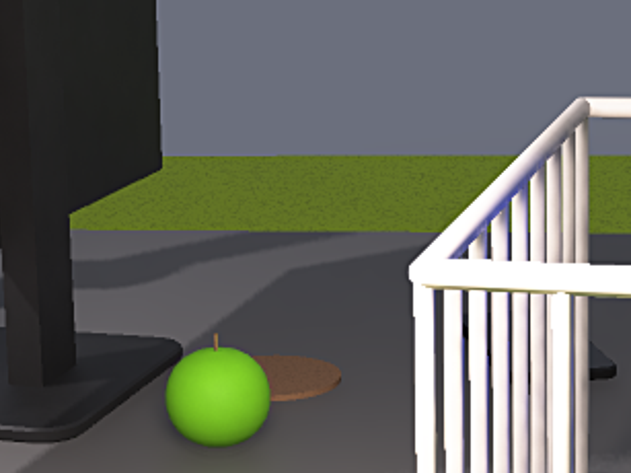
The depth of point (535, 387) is ninety-two centimetres.
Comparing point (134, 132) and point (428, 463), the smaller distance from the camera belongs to point (428, 463).
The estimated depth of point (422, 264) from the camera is sixty-seven centimetres.
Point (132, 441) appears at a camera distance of one hundred eighteen centimetres.
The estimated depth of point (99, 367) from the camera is one hundred thirty-one centimetres.
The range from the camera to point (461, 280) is sixty-six centimetres.
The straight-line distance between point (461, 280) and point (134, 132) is eighty-three centimetres.
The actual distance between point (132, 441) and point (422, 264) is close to fifty-five centimetres.
